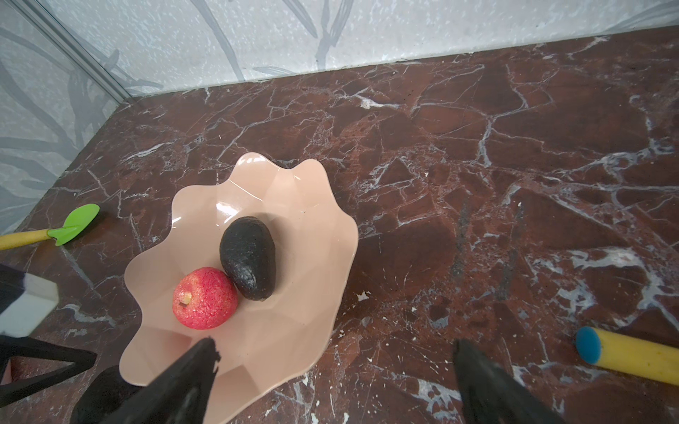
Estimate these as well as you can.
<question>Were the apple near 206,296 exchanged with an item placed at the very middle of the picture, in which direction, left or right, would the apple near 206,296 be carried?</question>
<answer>right</answer>
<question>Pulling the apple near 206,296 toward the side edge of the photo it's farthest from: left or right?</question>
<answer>right</answer>
